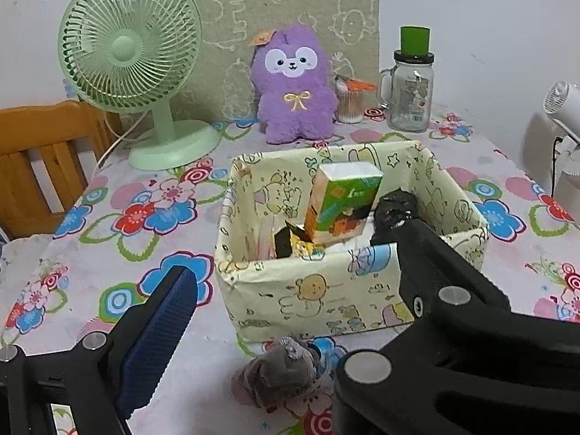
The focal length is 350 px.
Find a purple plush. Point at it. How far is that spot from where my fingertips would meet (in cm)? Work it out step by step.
Where the fingertips would meet: pixel (319, 265), depth: about 13.1 cm
Purple plush: pixel (295, 90), depth: about 56.1 cm
Forward = object depth - fingertip depth = 56.1 - 13.1 = 43.0 cm
Right of the fingertips: about -4.2 cm
Down from the fingertips: about -17.7 cm
Straight-line distance = sqrt(forward^2 + right^2 + down^2) = sqrt(43.0^2 + (-4.2)^2 + (-17.7)^2) = 46.7 cm
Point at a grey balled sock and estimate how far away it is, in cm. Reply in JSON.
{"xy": [281, 368], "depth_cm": 19.9}
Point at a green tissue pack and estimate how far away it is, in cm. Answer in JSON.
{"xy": [342, 199], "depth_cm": 28.3}
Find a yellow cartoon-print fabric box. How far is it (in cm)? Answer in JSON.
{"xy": [317, 295], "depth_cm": 22.1}
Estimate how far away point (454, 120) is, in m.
0.65
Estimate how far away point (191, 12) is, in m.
0.41
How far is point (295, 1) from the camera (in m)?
0.60
